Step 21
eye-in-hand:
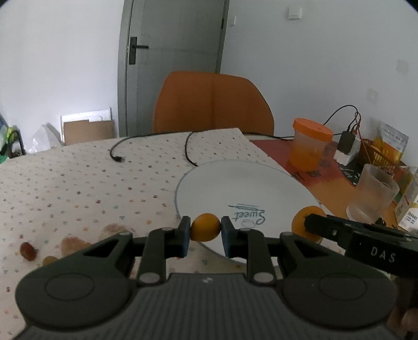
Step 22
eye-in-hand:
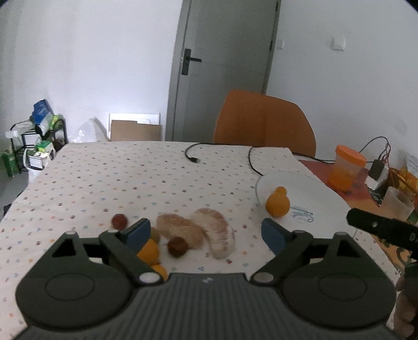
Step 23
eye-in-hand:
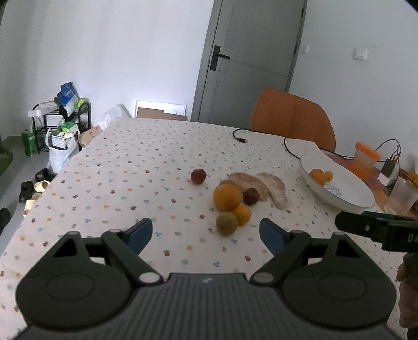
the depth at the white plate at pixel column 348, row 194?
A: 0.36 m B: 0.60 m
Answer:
A
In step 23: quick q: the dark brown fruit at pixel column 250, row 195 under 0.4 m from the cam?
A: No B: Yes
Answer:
B
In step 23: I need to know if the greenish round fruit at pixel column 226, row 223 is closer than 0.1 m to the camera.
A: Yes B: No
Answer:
B
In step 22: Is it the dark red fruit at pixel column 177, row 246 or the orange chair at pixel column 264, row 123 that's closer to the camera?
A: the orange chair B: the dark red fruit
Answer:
B
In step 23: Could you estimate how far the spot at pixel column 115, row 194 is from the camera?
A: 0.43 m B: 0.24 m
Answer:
B
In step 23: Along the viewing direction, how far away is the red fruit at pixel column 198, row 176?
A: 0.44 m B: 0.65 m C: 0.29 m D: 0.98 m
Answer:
C
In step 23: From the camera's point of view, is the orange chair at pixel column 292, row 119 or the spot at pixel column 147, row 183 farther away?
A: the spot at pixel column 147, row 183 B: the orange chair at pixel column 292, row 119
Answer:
B
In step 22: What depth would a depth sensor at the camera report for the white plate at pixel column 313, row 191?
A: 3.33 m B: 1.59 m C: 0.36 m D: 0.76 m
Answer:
C
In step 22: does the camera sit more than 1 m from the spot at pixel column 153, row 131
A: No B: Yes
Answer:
B
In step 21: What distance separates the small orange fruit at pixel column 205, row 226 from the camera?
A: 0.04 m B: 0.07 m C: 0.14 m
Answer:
C
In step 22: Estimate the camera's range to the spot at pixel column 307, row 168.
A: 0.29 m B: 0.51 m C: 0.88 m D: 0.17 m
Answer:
B
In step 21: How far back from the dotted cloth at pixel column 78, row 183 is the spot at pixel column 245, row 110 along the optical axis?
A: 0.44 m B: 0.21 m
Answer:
A
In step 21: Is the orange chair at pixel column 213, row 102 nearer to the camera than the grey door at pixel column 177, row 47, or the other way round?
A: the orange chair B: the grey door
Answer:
A
